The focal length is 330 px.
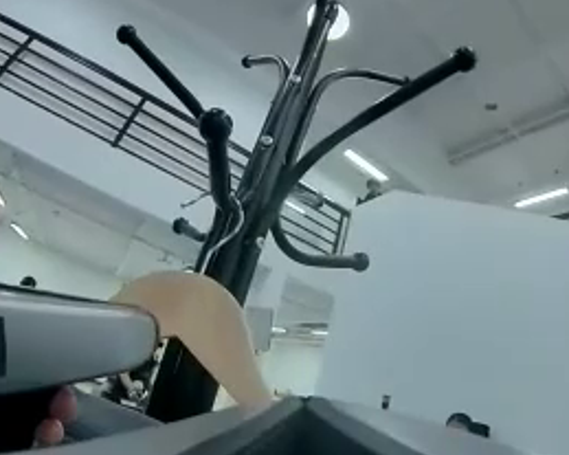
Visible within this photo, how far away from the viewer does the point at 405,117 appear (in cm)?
490.4

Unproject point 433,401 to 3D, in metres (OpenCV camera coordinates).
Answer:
(1.118, 1.330, 2.188)

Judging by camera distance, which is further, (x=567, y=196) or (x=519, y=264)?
(x=567, y=196)

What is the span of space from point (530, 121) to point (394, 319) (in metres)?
4.18

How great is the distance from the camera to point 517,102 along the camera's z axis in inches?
167.24

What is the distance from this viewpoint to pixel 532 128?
4.28 metres

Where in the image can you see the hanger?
(187,322)

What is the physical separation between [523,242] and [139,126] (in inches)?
156.77

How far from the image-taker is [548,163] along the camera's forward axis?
4.61m

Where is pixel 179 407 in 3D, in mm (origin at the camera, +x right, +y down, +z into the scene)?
(-87, 144, 244)

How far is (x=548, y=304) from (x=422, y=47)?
3713mm

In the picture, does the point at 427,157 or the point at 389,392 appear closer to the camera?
the point at 389,392

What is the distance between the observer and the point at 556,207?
15.441ft

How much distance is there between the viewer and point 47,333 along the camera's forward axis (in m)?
0.09

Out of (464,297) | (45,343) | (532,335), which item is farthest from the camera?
(464,297)

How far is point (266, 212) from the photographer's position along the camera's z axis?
12.07 inches

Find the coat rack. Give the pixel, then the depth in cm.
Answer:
[269, 154], 32.8 cm

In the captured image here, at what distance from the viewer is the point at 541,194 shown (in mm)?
4785

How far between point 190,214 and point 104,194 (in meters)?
0.95
